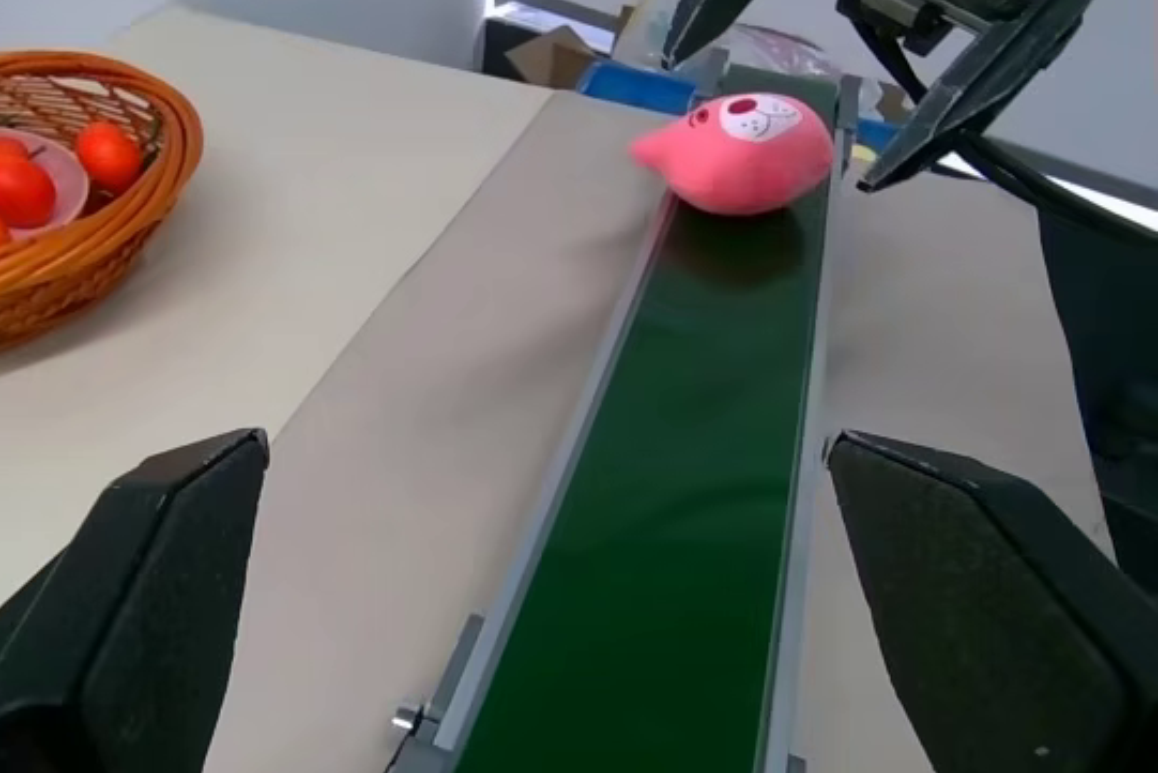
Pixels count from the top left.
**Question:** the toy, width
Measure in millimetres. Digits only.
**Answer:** 77

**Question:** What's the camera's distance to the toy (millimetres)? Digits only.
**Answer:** 408

